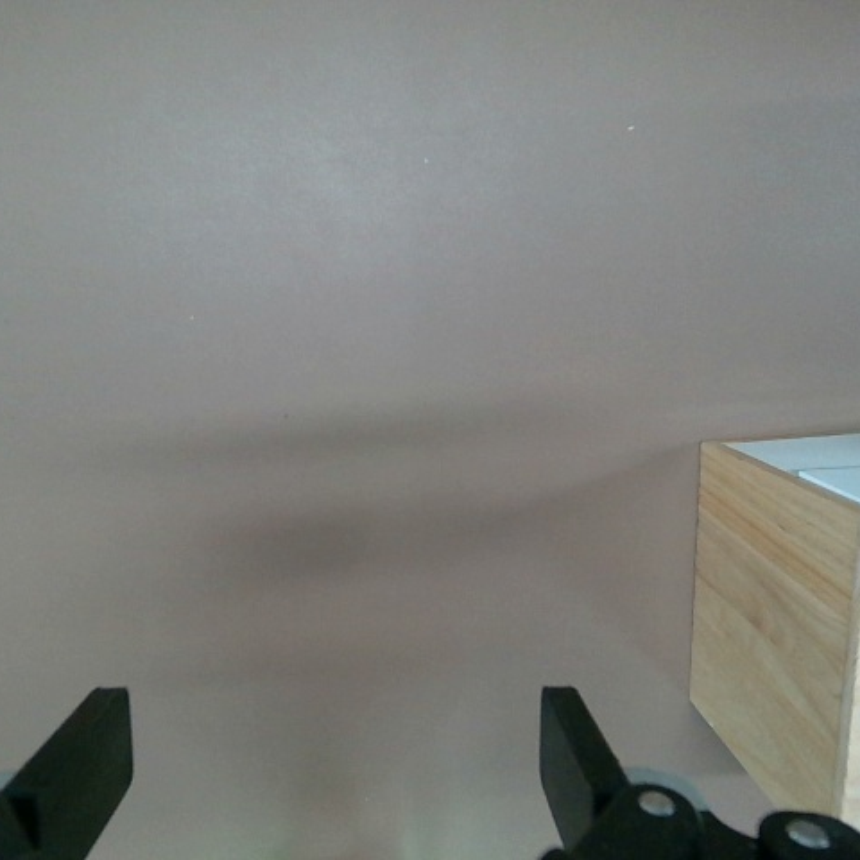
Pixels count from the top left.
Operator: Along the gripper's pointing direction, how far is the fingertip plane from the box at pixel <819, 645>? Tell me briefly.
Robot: The axial distance from the jaws to the box at pixel <819, 645> is 28.9 cm.
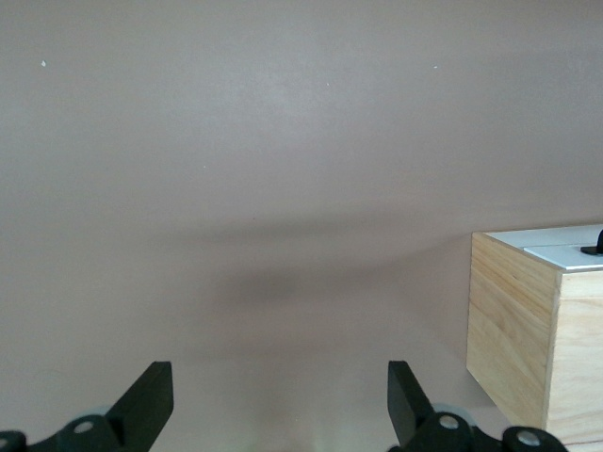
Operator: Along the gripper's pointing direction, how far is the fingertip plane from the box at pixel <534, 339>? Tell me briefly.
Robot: The axial distance from the jaws to the box at pixel <534, 339> is 28.9 cm.
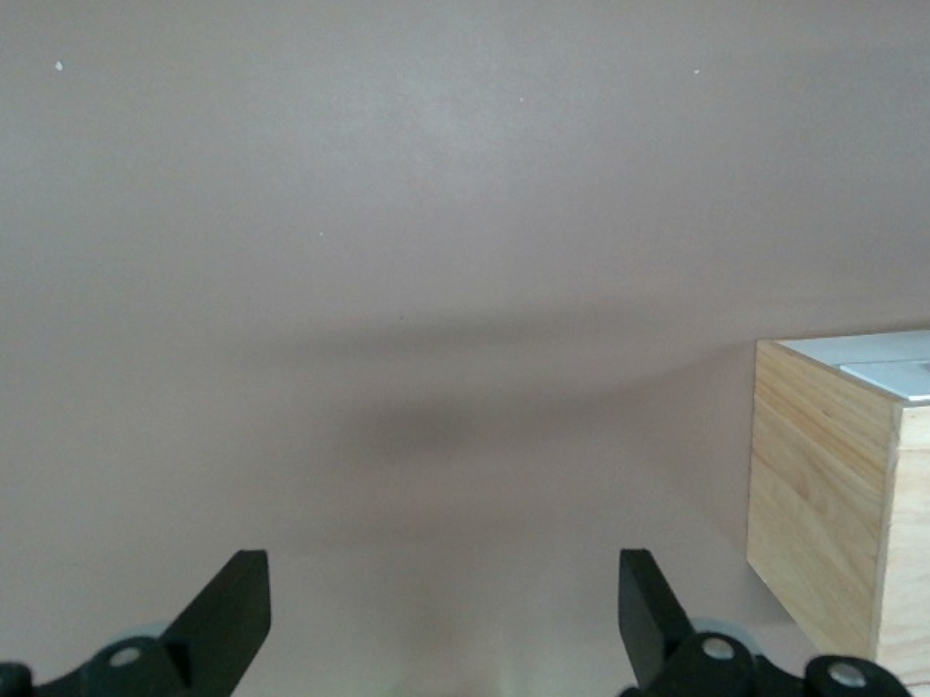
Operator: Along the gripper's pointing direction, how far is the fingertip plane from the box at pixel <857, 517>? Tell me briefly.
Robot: The axial distance from the jaws to the box at pixel <857, 517> is 28.9 cm.
